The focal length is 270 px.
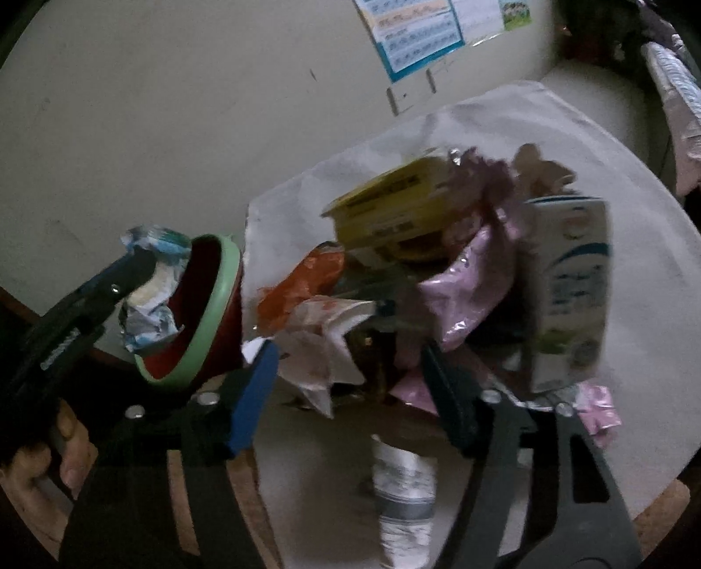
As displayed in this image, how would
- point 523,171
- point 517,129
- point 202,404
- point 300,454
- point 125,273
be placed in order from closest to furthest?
point 202,404
point 125,273
point 523,171
point 300,454
point 517,129

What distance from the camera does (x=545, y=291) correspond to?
10.9 centimetres

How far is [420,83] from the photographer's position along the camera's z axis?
58.7 cm

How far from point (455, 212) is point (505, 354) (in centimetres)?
10.0

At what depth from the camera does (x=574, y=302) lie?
0.103 m

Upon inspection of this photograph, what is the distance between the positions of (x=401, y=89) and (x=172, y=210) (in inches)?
24.64

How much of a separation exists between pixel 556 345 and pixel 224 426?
0.152 meters

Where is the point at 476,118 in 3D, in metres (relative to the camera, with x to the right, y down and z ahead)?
(0.170, -0.221, 0.285)

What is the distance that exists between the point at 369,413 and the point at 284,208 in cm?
27.2

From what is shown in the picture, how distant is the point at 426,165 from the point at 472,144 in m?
0.159

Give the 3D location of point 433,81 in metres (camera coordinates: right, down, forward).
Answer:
(0.246, -0.593, 0.604)

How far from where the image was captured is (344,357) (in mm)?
122

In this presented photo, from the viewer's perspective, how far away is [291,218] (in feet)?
1.063

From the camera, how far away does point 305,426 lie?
196mm

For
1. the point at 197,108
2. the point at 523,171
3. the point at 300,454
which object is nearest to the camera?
the point at 523,171

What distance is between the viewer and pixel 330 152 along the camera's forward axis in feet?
1.903

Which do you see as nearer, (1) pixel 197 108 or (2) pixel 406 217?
(2) pixel 406 217

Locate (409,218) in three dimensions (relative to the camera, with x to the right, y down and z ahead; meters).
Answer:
(0.042, -0.047, 0.187)

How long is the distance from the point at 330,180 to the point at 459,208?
0.219 m

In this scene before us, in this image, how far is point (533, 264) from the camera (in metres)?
0.114

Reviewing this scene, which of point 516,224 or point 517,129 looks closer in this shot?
point 516,224

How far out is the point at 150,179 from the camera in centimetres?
37.3

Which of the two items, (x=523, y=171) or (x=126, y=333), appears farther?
(x=523, y=171)
